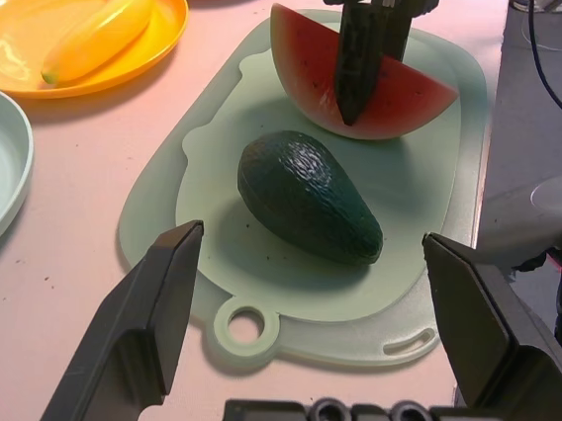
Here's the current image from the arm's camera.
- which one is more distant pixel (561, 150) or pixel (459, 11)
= pixel (561, 150)
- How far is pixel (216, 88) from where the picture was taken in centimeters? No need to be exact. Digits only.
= 30
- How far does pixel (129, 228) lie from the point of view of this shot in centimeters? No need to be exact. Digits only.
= 23
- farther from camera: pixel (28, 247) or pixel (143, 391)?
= pixel (28, 247)
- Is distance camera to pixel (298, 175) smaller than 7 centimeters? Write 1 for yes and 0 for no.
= 0
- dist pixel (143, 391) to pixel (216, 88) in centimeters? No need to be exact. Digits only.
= 26
